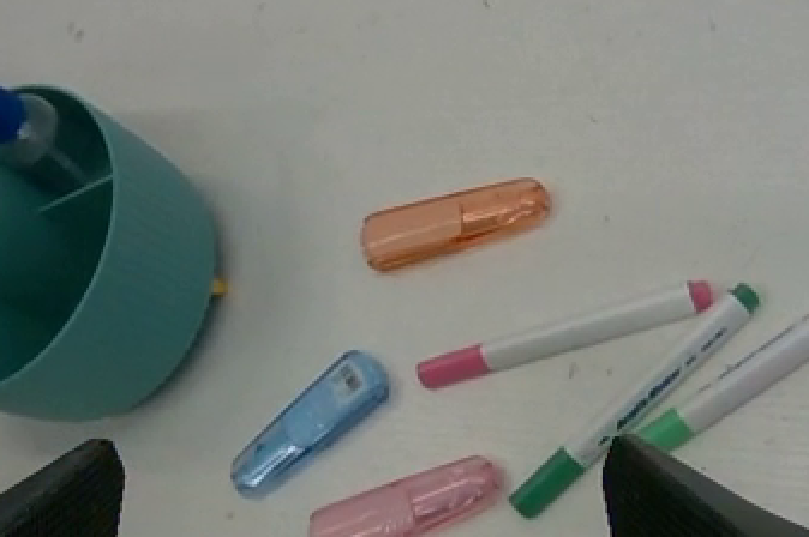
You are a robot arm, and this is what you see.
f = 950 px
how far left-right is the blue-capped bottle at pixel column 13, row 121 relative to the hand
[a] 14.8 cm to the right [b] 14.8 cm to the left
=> b
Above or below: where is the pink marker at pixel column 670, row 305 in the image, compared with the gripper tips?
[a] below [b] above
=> b
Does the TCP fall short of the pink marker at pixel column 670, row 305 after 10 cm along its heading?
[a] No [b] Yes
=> b
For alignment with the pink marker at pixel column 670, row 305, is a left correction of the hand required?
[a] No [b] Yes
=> a
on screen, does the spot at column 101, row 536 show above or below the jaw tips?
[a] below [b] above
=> a
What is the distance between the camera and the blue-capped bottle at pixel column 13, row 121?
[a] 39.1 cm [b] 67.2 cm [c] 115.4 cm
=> a
